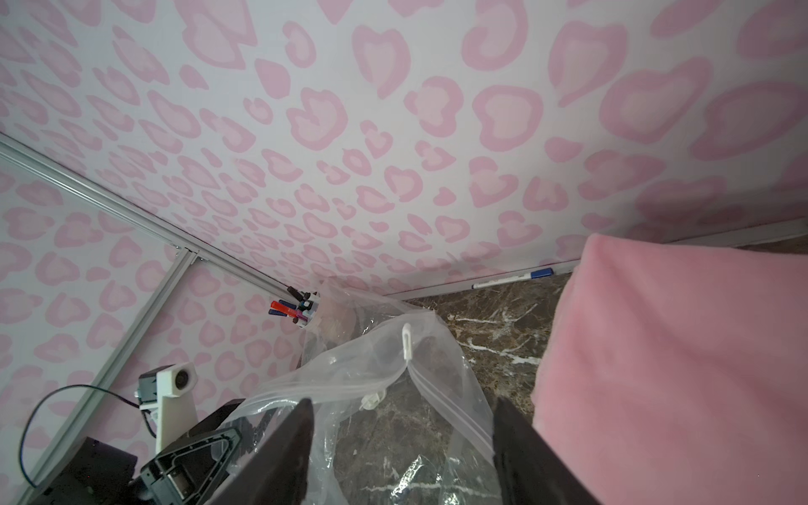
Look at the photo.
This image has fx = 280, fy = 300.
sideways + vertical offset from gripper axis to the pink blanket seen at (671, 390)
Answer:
19.3 cm to the right, then 8.4 cm down
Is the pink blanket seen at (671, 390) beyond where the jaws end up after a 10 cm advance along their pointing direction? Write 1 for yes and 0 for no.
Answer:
0
